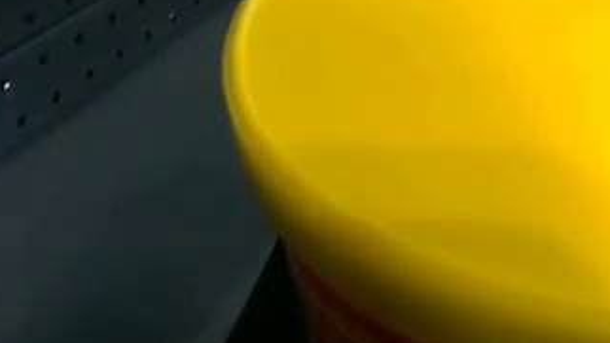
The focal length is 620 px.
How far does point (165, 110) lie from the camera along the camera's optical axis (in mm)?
380

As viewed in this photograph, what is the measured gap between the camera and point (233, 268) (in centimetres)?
29.1

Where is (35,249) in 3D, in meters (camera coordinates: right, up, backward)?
(-0.121, -0.036, -0.305)

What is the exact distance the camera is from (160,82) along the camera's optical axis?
40.2cm

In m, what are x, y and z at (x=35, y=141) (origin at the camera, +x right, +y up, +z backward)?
(-0.142, 0.015, -0.361)

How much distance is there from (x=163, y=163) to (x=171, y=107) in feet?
0.165

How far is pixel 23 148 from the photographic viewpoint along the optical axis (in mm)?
355

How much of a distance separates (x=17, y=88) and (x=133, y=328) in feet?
0.491

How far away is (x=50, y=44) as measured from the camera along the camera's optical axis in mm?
354

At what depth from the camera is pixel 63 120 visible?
0.373 metres

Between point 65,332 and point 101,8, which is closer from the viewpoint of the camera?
point 65,332

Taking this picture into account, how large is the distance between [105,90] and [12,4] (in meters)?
0.074

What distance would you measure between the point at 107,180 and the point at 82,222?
0.029 meters

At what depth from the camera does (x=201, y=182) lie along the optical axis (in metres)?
0.333

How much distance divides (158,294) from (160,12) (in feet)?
0.668

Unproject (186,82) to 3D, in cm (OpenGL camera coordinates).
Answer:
(-7.1, 5.4, -40.1)

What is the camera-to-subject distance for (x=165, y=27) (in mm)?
422

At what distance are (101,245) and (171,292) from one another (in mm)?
45

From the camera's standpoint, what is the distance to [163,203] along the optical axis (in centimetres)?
32.3
